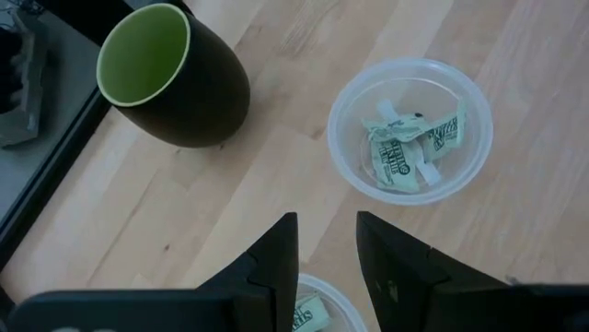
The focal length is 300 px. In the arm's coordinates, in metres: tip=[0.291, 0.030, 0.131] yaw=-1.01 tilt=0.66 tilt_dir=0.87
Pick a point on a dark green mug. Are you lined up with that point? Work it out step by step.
Dark green mug: pixel (172, 77)
Spot straight below the gripper: (349, 239)
Offset right in the picture ≈ -0.107 m
Offset up in the picture ≈ 0.103 m
Picture right, in the arm's axes = (cos(yaw), sin(yaw)) = (cos(-1.01), sin(-1.01)) = (0.532, -0.847)
Picture up, in the arm's axes = (-sin(yaw), cos(yaw)) = (0.847, 0.532)
Move = offset right × picture right + offset up × picture up = -0.107 × (0.532, -0.847) + 0.103 × (0.847, 0.532) = (0.030, 0.145) m
New position = tip + move = (0.291, 0.030) + (0.030, 0.145) = (0.321, 0.175) m
Distance to move = √(0.030² + 0.145²) = 0.148 m
Lined up (within 0.02 m)? 0.148 ≥ 0.02, so no
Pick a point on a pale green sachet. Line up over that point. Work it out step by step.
Pale green sachet: pixel (443, 138)
Spot straight below the gripper: (349, 239)
Offset right in the picture ≈ 0.072 m
Offset up in the picture ≈ 0.068 m
Picture right, in the arm's axes = (cos(yaw), sin(yaw)) = (cos(-1.01), sin(-1.01)) = (0.532, -0.847)
Picture up, in the arm's axes = (-sin(yaw), cos(yaw)) = (0.847, 0.532)
Move = offset right × picture right + offset up × picture up = 0.072 × (0.532, -0.847) + 0.068 × (0.847, 0.532) = (0.096, -0.025) m
New position = tip + move = (0.291, 0.030) + (0.096, -0.025) = (0.387, 0.005) m
Distance to move = √(0.096² + (-0.025)²) = 0.099 m
Lined up before moving (within 0.02 m)? 0.099 ≥ 0.02, so no
